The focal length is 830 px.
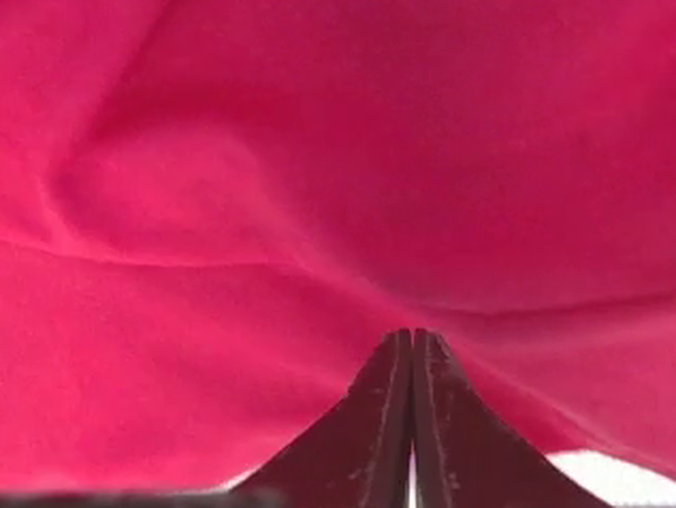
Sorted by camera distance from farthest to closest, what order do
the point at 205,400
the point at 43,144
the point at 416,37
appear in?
1. the point at 205,400
2. the point at 43,144
3. the point at 416,37

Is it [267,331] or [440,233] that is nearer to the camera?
[440,233]

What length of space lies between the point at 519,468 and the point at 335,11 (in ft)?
0.342

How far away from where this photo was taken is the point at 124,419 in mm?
216

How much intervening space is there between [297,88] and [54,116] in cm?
5.2

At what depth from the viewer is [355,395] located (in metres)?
0.111

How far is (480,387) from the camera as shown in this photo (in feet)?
0.603

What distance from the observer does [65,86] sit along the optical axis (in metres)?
0.176

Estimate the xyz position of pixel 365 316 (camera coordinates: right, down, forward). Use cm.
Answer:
(0.7, 1.4, 18.6)

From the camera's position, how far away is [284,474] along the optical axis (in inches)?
3.36

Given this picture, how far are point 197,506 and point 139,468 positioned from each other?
0.196m

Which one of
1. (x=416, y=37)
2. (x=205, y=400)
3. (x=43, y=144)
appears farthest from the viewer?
(x=205, y=400)

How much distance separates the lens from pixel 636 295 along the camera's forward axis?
5.91 inches

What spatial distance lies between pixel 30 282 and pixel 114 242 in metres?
0.029

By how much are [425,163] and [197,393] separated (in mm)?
85

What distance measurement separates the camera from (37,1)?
6.69 inches

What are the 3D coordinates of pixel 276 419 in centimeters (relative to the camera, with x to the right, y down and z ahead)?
(-1.4, 4.0, 20.5)

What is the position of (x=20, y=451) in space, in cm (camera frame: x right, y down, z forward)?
(-8.2, 5.1, 22.5)

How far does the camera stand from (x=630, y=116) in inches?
6.06

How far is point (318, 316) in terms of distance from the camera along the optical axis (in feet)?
0.625

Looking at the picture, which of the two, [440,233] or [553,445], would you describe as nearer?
[440,233]

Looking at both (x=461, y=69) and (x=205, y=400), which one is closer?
(x=461, y=69)

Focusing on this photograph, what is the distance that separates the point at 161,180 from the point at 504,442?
0.363 ft
